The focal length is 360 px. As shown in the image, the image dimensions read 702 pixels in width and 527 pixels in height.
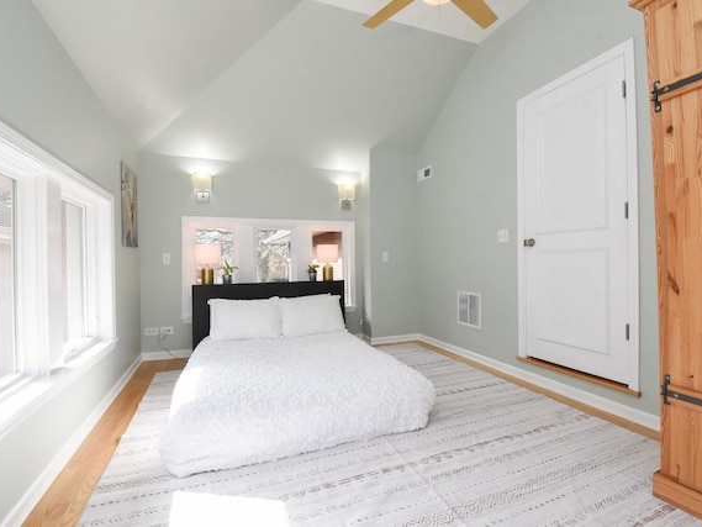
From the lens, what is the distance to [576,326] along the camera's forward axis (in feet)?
8.86

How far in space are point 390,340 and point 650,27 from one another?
368cm

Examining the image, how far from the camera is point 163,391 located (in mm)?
2990

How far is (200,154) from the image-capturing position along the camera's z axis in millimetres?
4080

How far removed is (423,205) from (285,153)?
5.98 feet

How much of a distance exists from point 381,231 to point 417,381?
99.7 inches

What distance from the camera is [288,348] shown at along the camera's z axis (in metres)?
2.96

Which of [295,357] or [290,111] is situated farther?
[290,111]

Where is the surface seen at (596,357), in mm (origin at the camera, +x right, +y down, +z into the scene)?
(1789, 683, 2566)

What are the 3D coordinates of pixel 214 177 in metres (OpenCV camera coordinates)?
(-1.60, -1.01, 4.19)

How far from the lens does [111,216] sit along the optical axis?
2.88 metres

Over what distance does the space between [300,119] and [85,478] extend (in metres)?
3.44

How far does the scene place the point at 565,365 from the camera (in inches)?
111

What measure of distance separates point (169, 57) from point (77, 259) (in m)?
1.63

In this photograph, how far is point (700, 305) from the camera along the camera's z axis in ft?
4.77

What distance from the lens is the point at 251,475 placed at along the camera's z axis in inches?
71.6

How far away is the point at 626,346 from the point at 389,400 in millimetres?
1649

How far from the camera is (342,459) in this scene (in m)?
1.95

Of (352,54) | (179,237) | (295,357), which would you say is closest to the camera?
(295,357)

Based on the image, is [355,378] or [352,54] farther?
[352,54]

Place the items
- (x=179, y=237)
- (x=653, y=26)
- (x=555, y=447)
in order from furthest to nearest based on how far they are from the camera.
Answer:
(x=179, y=237)
(x=555, y=447)
(x=653, y=26)

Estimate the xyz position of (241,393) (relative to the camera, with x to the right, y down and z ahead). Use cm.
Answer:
(-62, 73, 203)

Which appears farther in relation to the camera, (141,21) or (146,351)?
(146,351)
